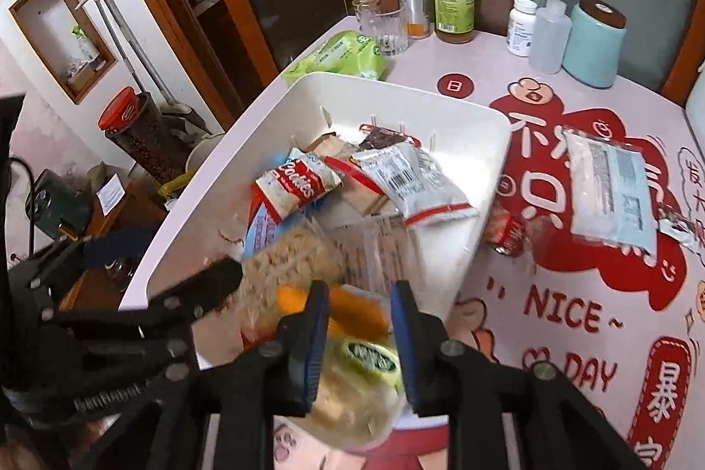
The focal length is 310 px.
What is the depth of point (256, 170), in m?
0.330
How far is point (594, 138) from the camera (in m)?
0.318
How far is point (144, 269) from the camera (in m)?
0.353
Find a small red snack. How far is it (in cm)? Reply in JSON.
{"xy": [286, 188], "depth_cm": 30.7}
